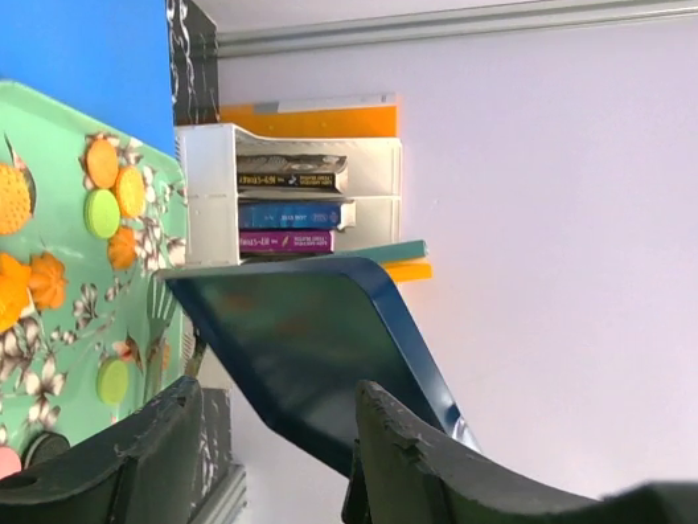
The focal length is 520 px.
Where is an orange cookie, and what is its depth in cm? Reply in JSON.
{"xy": [102, 158], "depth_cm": 45.3}
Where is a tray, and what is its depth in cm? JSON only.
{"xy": [28, 376], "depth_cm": 38.9}
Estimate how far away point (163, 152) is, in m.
0.542
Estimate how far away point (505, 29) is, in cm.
72.6
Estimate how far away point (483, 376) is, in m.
0.828
